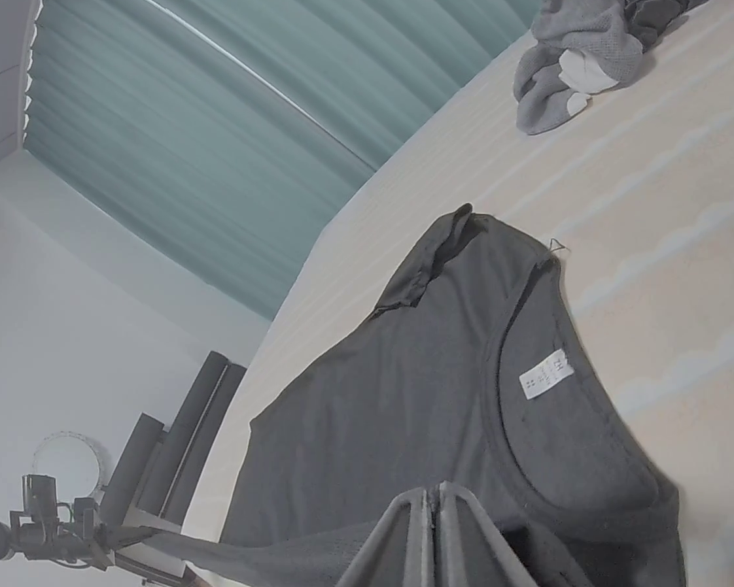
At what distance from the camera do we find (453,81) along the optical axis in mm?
1350

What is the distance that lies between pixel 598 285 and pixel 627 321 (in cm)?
3.7

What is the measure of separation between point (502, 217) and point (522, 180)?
5.4cm

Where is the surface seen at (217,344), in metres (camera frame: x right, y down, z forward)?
(-1.165, 0.377, 2.556)

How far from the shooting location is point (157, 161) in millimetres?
1975

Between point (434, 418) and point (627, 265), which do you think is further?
point (434, 418)

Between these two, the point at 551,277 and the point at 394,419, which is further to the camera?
the point at 394,419

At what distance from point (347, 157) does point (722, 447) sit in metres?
1.84

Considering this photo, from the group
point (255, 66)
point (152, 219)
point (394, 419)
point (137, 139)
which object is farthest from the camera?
point (152, 219)

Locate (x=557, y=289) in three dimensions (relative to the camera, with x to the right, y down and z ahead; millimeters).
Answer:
(127, -4, 205)

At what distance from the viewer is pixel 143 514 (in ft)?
5.71

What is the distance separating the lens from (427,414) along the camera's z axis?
243mm

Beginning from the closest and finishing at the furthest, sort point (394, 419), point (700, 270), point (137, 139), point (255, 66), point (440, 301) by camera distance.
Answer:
point (700, 270) → point (394, 419) → point (440, 301) → point (255, 66) → point (137, 139)

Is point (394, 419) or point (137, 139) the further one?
point (137, 139)

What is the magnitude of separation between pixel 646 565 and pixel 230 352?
279.7 centimetres

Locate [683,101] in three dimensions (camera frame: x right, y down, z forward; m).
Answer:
(0.251, -0.168, 0.184)

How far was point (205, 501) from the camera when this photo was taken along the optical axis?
27.00 inches

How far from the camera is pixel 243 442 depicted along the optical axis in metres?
0.68

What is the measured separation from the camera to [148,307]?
7.714 feet

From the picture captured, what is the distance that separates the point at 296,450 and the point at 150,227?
2587mm

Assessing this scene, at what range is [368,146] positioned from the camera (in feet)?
5.48

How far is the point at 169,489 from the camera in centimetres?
183.2

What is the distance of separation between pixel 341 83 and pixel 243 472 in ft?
5.26
